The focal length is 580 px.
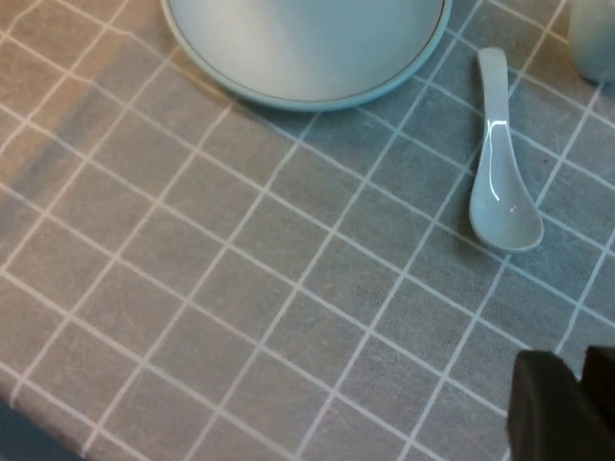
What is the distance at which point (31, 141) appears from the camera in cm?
36.1

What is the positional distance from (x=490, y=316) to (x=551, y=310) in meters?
0.04

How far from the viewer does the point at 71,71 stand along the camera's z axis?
37.3cm

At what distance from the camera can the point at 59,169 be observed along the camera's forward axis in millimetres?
355

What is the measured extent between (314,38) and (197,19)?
7.2 centimetres

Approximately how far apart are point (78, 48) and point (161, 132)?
7.8 cm

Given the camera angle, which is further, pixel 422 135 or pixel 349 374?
pixel 422 135

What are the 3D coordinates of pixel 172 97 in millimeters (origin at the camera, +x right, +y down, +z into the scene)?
(-82, -81, 367)

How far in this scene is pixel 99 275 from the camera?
33.7cm

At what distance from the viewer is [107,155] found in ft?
1.17

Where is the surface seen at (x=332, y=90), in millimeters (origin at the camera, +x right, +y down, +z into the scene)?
(15, -84, 352)

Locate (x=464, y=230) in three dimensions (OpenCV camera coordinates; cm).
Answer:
(9.4, 0.0, 34.1)

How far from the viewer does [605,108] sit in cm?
36.3

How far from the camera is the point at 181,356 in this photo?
1.061 ft

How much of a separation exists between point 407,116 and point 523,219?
0.319ft

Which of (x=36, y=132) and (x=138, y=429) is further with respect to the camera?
(x=36, y=132)

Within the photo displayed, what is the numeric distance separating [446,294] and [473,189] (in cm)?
6.5

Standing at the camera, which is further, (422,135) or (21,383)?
(422,135)

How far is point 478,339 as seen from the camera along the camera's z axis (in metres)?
0.32

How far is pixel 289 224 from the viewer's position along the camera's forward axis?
0.34 metres

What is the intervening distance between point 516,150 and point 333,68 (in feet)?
0.41
